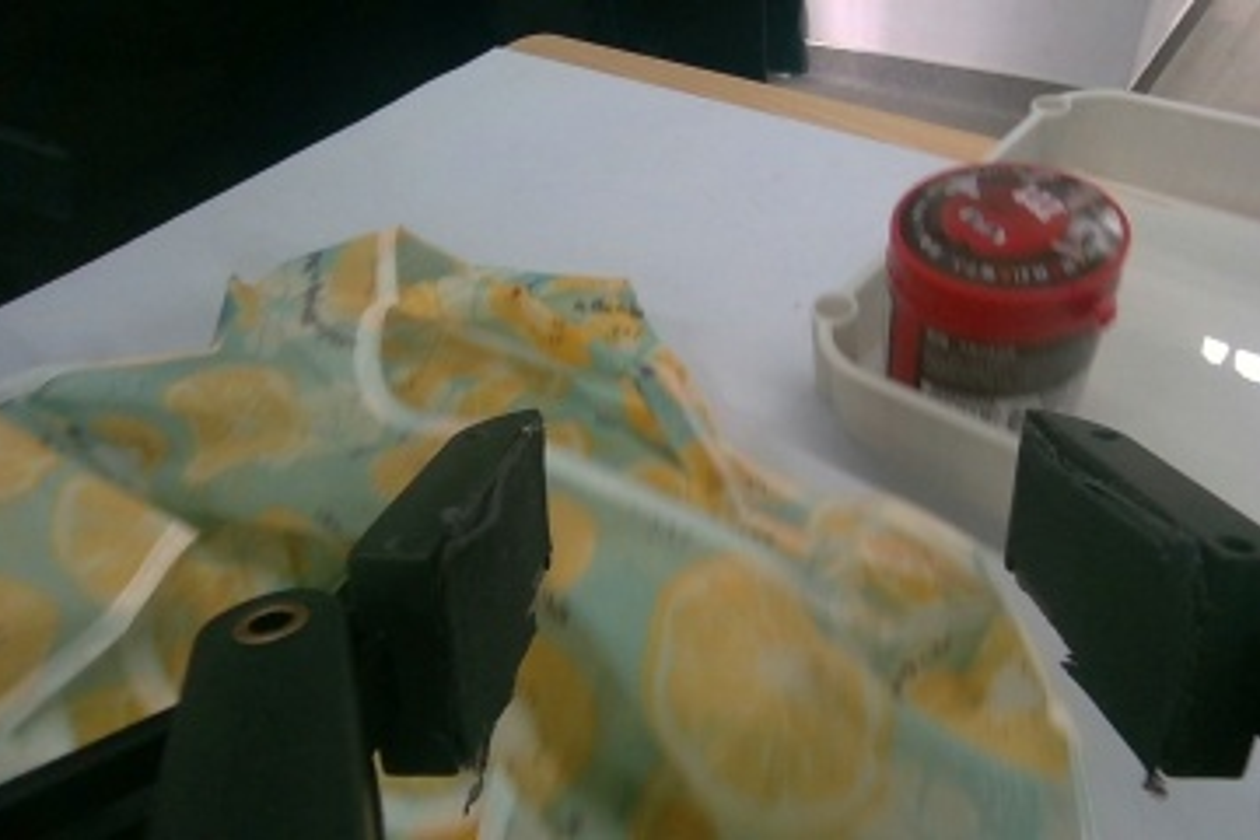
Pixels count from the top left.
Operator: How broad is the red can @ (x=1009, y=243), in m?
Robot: I'd estimate 0.059 metres.
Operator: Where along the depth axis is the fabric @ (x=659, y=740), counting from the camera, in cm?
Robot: 17.3 centimetres, roughly.
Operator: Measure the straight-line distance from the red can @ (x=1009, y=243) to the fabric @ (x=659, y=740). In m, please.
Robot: Best guess: 0.154 metres.
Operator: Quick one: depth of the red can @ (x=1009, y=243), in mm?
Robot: I'd estimate 203 millimetres.
